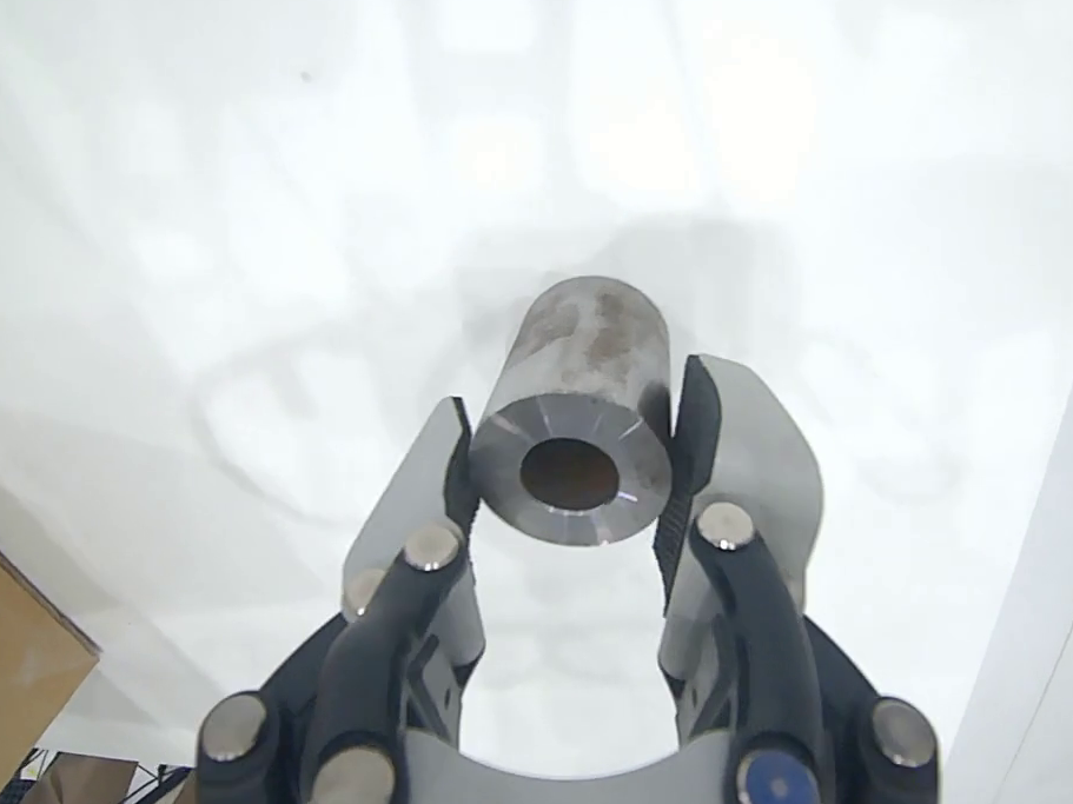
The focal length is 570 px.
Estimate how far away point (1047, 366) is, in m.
0.133
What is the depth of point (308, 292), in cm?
14.5
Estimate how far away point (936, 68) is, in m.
0.100
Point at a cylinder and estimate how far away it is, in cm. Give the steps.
Pixel: (569, 457)
Edge pixels: (484, 411), (669, 411)
Size in pixels = 669 − 484 = 185 px
Physical size ≈ 3.3 cm
Distance from the camera = focal length × physical size ÷ size in pixels = 570 × 3.3 ÷ 185 = 10.2 cm
